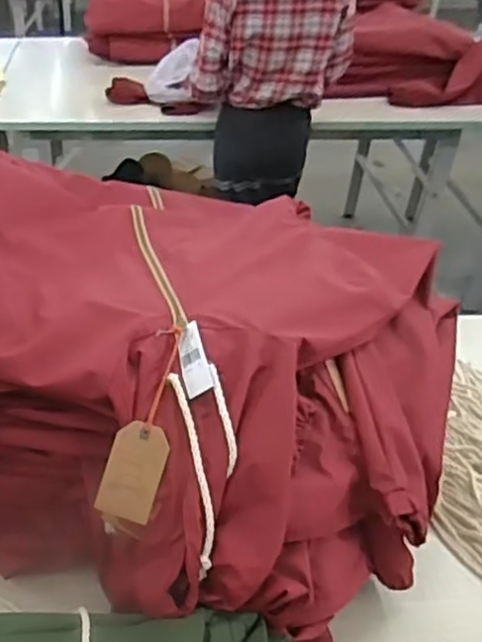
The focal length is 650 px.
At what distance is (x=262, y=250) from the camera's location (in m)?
0.884

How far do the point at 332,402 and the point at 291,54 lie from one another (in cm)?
153.6

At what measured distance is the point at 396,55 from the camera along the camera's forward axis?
2546 mm

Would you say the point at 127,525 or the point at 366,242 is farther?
the point at 366,242

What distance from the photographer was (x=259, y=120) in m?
2.174

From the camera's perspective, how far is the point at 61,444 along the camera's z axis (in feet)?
2.320

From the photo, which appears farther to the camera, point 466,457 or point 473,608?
point 466,457

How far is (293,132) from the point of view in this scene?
2.222m

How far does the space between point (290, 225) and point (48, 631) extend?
0.614 meters

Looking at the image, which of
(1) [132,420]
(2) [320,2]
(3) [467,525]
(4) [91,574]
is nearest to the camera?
(1) [132,420]

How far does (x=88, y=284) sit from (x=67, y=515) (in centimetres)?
27.2

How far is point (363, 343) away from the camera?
2.590ft

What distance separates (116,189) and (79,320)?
0.344m

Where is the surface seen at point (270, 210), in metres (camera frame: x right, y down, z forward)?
(0.035, -0.147, 1.004)

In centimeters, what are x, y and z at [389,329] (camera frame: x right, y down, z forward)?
(17.5, 1.8, 85.2)

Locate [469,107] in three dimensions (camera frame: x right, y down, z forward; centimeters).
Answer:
(75.9, -69.4, 265.5)

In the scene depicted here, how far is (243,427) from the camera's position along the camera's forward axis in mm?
661

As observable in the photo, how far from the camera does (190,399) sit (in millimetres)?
682

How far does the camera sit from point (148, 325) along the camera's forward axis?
70.8cm

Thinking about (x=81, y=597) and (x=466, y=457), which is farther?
(x=466, y=457)

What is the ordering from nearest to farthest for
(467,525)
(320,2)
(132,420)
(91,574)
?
(132,420) → (91,574) → (467,525) → (320,2)

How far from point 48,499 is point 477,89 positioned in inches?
90.39

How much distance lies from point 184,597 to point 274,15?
1.738m
